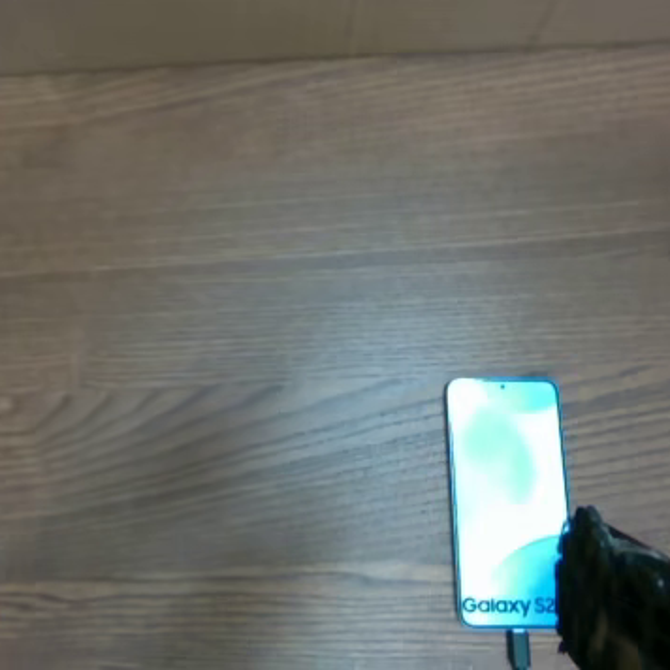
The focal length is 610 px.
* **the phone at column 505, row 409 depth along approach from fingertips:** 28 centimetres
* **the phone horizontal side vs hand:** Right
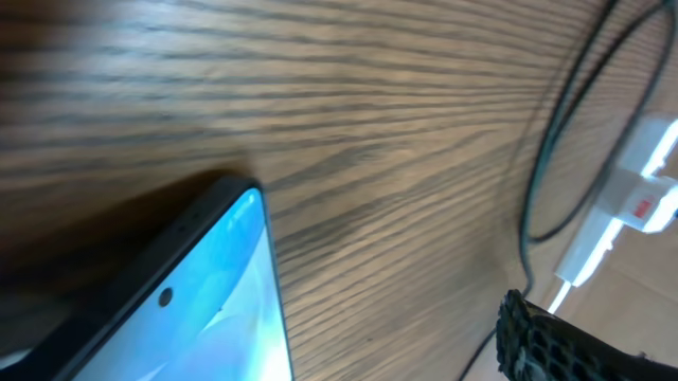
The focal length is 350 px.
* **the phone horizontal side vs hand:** Left
